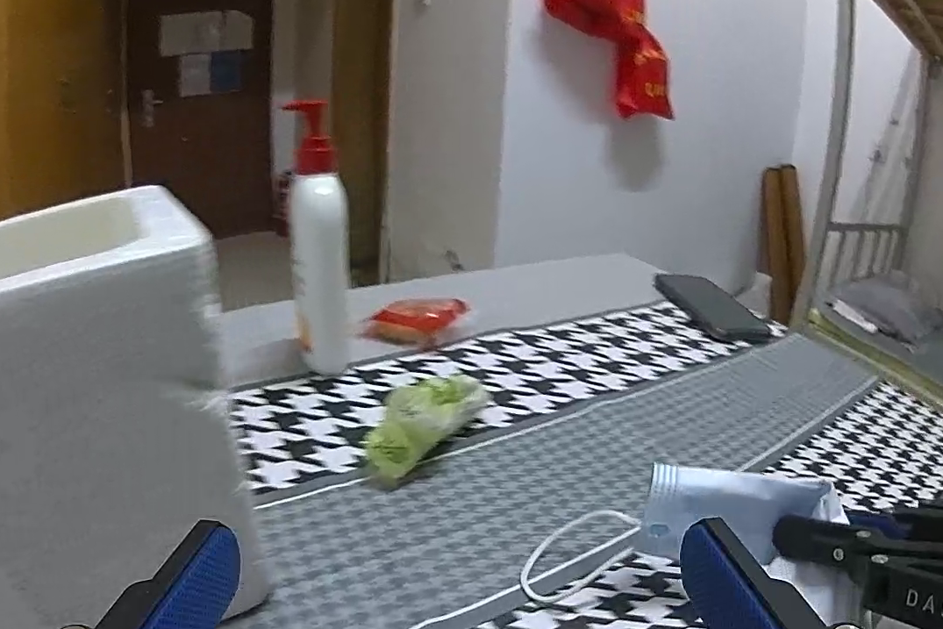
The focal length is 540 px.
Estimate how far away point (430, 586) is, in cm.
23.1
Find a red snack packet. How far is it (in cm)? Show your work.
Position in the image: (412, 320)
Edge pixels: (367, 322), (454, 322)
Size in pixels = 454 - 367 = 87 px
Actual size ~ 7.5 cm
Depth = focal length * actual size / size in pixels = 540 * 7.5 / 87 = 46.6 cm
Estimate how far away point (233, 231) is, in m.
3.550
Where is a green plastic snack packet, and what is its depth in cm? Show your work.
Position in the image: (427, 411)
Edge pixels: (395, 390), (439, 441)
Size in pixels = sqrt((439 - 395)**2 + (441 - 390)**2) = 67 px
Actual size ~ 3.7 cm
Depth = focal length * actual size / size in pixels = 540 * 3.7 / 67 = 29.8 cm
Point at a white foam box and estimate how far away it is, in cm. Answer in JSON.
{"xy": [3, 423], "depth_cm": 11.8}
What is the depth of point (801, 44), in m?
1.745
